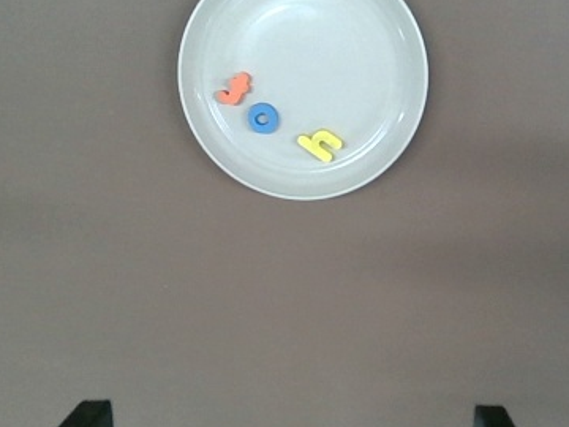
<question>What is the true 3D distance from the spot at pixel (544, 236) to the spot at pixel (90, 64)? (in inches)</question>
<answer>Around 16.6 inches, point to point.</answer>
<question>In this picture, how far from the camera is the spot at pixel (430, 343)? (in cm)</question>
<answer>Maybe 58.2 centimetres.</answer>
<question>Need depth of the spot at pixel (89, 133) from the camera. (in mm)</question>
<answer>About 539 millimetres.</answer>
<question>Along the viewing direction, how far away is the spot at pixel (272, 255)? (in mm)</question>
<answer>Close to 564 millimetres.</answer>
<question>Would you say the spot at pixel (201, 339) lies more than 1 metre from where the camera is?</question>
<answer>No</answer>
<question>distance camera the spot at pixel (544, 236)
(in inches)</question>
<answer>It's about 21.1 inches away.</answer>
